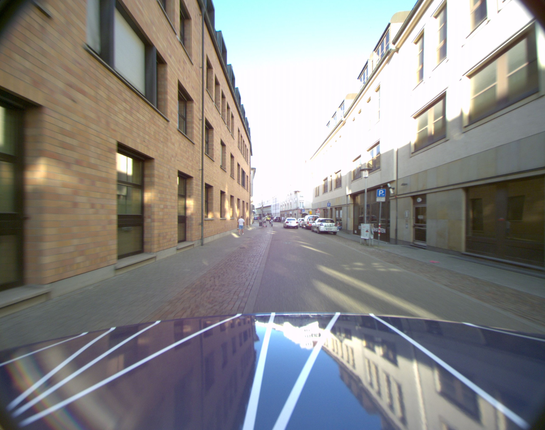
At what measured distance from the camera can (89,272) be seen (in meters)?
4.19

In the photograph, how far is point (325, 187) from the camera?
1135 inches

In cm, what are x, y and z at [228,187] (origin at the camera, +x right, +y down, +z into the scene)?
(-379, -248, 1602)

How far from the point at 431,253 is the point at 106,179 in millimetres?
12558

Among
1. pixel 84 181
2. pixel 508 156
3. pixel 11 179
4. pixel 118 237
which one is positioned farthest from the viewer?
pixel 508 156

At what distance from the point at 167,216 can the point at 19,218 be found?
395 cm

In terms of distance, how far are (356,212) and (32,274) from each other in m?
20.7

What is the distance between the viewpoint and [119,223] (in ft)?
17.8

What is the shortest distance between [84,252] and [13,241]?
975mm

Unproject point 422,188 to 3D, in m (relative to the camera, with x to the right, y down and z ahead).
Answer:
(7.47, -1.46, 9.57)

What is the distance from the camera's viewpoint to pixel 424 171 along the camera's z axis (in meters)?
9.52

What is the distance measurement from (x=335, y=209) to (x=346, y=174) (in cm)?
502

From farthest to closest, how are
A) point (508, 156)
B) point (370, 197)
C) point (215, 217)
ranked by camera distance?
1. point (370, 197)
2. point (215, 217)
3. point (508, 156)

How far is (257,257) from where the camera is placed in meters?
8.09

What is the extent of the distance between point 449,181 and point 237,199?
16.1 m

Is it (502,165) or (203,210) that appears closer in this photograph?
(502,165)

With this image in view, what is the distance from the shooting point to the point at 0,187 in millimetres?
3259

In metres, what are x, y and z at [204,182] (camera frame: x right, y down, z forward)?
(-3.89, -1.92, 10.71)

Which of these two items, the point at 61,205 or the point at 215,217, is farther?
the point at 215,217

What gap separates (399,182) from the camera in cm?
1152

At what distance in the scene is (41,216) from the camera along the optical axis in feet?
11.0

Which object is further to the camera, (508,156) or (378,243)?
(378,243)

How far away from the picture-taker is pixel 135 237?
6306mm
